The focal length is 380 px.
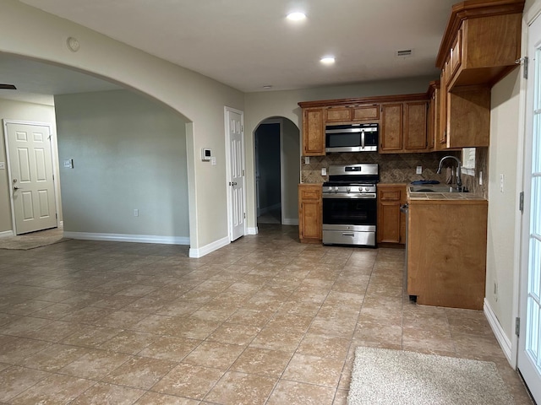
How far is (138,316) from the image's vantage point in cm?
321

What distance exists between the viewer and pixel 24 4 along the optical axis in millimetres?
2859

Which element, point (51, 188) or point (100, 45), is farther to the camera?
point (51, 188)

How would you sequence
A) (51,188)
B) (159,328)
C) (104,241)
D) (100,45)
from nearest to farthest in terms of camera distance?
(159,328) → (100,45) → (104,241) → (51,188)

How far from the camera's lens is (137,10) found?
307cm

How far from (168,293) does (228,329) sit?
110 centimetres

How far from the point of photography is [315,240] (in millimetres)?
5969

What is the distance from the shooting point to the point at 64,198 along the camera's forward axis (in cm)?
682

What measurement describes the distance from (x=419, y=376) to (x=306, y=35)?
10.2 ft

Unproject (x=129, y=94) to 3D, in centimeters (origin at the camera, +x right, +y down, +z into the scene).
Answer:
(-225, -172, 614)

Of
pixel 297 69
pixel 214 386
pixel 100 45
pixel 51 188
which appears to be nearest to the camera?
pixel 214 386

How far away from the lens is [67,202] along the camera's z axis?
6.80 metres

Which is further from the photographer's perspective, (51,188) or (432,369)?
(51,188)

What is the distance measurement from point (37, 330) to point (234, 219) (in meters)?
3.63

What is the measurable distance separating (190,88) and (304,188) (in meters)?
2.23

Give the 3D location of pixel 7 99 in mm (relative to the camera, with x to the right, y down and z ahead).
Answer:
(-4819, -1880, 7031)

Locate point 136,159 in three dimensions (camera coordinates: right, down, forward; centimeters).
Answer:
(-219, -70, 627)

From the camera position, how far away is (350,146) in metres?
5.85

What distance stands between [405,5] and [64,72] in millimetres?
4255

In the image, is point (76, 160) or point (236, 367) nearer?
point (236, 367)

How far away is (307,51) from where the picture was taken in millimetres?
4266

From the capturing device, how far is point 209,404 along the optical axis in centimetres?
201

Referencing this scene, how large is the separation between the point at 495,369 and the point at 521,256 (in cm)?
69
